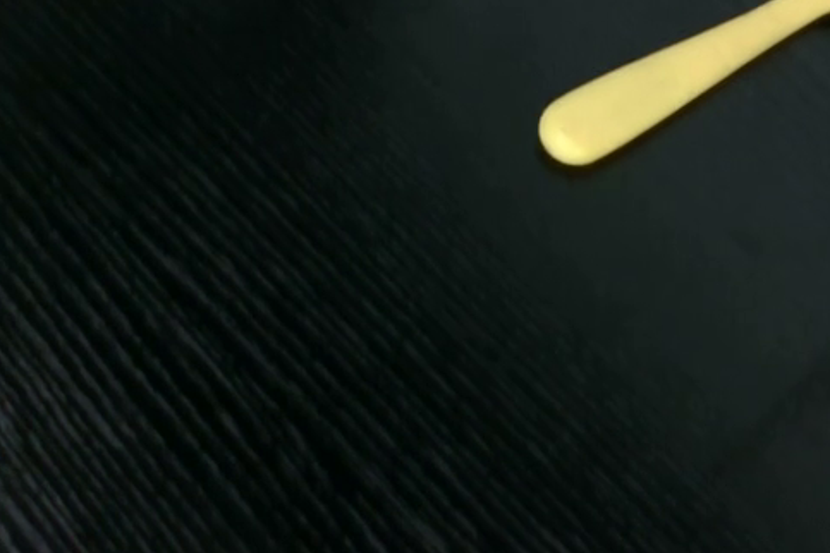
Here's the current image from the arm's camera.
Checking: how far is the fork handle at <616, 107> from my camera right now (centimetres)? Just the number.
32.8
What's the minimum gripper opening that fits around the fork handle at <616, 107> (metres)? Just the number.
0.019
